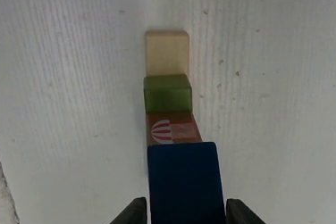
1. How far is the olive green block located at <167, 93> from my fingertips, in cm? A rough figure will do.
approx 9 centimeters
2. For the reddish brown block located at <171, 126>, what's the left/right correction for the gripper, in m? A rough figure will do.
Roughly 0.01 meters to the left for the reddish brown block located at <171, 126>.
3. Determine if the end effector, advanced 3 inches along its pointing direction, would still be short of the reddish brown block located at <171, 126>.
No
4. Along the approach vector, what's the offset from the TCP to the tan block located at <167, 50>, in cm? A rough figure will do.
Approx. 12 centimeters.
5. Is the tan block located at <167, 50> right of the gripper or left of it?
Left, that's it.
